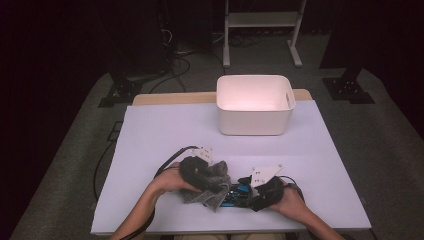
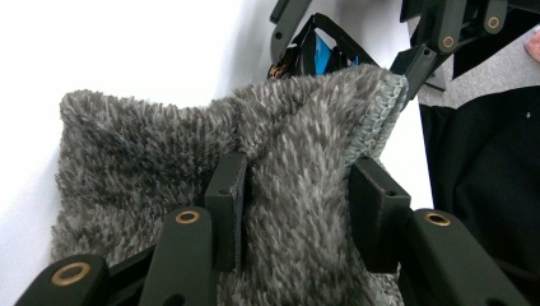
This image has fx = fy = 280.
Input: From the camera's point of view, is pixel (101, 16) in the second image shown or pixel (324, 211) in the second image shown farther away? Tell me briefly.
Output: pixel (101, 16) in the second image shown
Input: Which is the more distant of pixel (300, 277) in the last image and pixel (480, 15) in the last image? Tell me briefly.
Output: My answer is pixel (480, 15) in the last image.
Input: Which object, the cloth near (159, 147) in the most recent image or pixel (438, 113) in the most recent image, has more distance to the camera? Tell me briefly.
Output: I'd go with pixel (438, 113) in the most recent image.
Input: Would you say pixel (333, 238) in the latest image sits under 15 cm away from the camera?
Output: Yes.
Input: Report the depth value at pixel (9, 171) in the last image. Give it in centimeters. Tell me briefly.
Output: Close to 12.0 cm.
